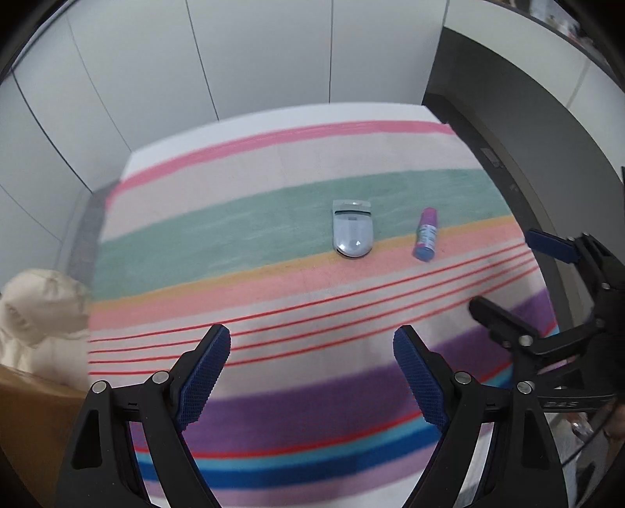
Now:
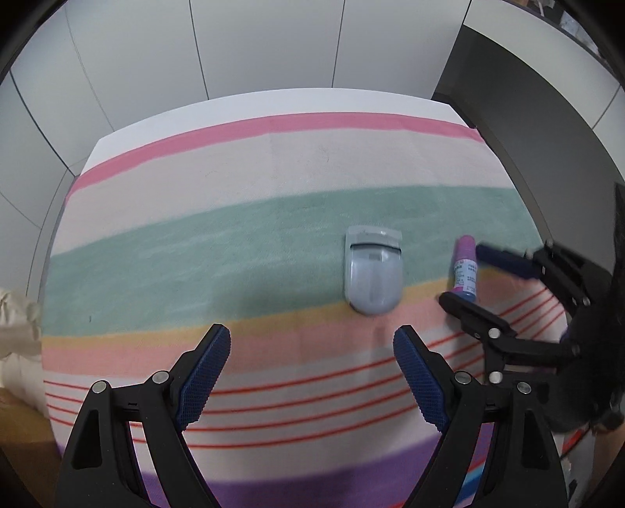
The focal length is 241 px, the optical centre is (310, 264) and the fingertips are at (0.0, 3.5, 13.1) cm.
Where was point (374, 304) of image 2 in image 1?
[353, 249]
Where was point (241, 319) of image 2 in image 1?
[262, 266]
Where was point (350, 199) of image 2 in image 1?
[337, 185]
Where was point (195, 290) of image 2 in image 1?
[229, 250]
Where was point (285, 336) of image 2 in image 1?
[293, 274]
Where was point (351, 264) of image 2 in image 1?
[336, 224]
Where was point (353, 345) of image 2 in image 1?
[342, 278]
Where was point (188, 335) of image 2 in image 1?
[224, 280]
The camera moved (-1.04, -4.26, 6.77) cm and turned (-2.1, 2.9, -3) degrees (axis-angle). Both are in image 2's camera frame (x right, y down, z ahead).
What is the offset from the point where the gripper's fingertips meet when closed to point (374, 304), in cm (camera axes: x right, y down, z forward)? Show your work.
Same point in image 1: (353, 249)
Lens distortion: small
With the camera's turn undone = (353, 249) rotated by (2.1, -2.9, 3) degrees = (342, 242)
Disparity in y = 242 - 304 = -62 px
Pixels from centre = 242 - 264 = -22 px
Depth = (focal length · move down - pixels from centre · move ahead) / disparity = (241 · (-4.26) - (-22) · 6.77) / (-62) = (-1026.66 - (-148.94)) / (-62) = -877.72 / (-62) = 14.2 cm
Right of the camera = (x - centre x) · depth / focal length = (374 - 310) · 14.2 / 241 = 3.8 cm
Down from the camera = (y - centre y) · depth / focal length = (304 - 264) · 14.2 / 241 = 2.4 cm
From the fingertips = (right, down, depth) - fingertips = (3.8, 2.4, 14.2) - (0.0, 3.5, 13.1) = (3.8, -1.1, 1.1) cm
Would the fingertips close on that exact spot? maybe
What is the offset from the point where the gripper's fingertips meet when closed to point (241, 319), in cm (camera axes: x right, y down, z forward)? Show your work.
Same point in image 1: (262, 266)
Lens distortion: small
With the camera's turn undone = (262, 266) rotated by (2.1, -2.9, 3) degrees = (249, 254)
Disparity in y = 254 - 319 = -65 px
Pixels from centre = 254 - 264 = -10 px
Depth = (focal length · move down - pixels from centre · move ahead) / disparity = (241 · (-4.26) - (-10) · 6.77) / (-65) = (-1026.66 - (-67.7)) / (-65) = -958.96 / (-65) = 14.8 cm
Right of the camera ≈ -4.5 cm
Down from the camera ≈ 3.6 cm
From the fingertips = (right, down, depth) - fingertips = (-4.5, 3.6, 14.8) - (0.0, 3.5, 13.1) = (-4.5, 0.1, 1.7) cm
Would the fingertips close on that exact spot? no
